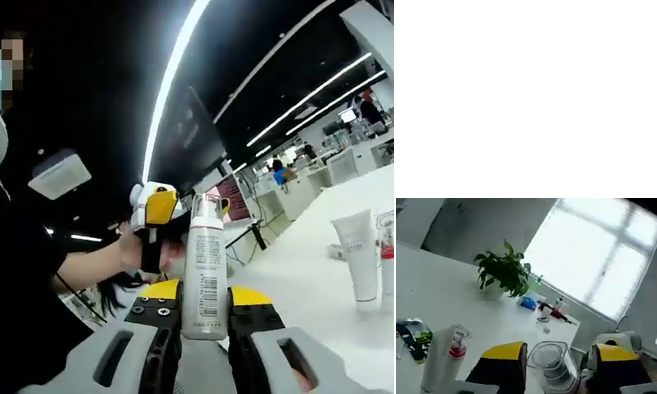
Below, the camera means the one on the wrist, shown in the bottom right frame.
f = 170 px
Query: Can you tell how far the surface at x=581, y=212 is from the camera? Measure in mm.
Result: 2393 mm
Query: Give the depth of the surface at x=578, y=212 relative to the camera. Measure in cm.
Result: 241.1 cm
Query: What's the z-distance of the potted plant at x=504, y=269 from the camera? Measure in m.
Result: 1.069 m
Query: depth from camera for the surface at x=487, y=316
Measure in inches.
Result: 32.9 in
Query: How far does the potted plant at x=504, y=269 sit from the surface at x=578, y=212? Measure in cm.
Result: 200.5 cm
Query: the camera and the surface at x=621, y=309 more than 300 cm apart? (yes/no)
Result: no
